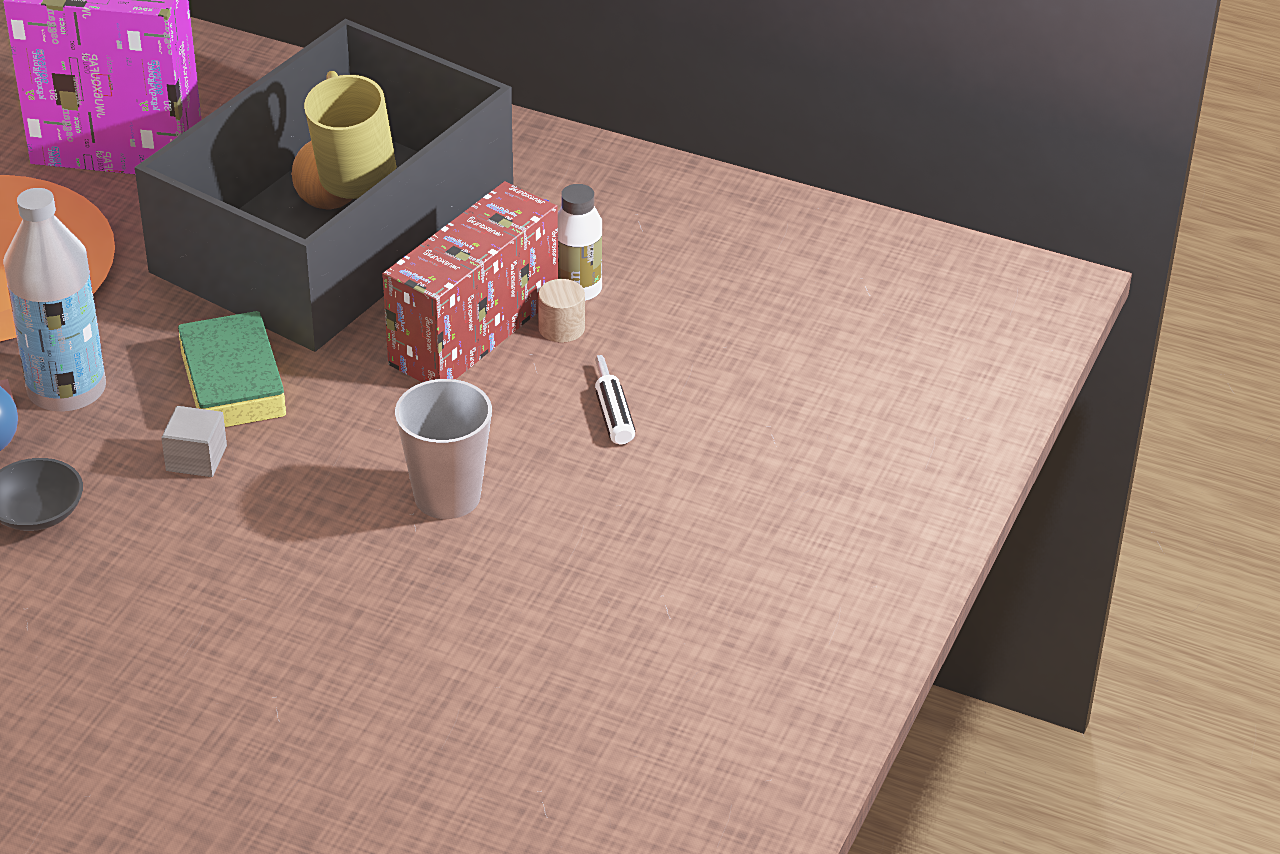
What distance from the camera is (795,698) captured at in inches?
83.93

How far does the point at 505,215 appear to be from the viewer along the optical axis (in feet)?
7.946

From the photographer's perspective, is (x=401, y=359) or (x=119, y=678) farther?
(x=401, y=359)

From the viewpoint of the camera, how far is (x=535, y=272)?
8.044 ft

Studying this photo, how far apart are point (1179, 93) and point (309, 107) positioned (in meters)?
0.816

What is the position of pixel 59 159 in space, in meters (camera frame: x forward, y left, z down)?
(2.638, 0.564, -0.260)

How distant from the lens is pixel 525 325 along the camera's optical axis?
247.3 centimetres

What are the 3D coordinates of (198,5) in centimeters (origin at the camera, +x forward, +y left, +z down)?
(302.3, 49.2, -47.0)

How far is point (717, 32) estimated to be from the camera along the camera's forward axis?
274.6 cm

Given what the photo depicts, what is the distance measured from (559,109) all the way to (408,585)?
2.721ft

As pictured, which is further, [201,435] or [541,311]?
[541,311]

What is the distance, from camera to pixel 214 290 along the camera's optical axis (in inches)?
97.57

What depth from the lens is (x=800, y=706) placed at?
2.125 metres

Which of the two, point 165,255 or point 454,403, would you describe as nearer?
point 454,403

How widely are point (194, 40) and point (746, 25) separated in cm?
57.6

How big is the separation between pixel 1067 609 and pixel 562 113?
79.0 centimetres

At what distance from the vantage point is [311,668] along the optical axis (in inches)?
84.59
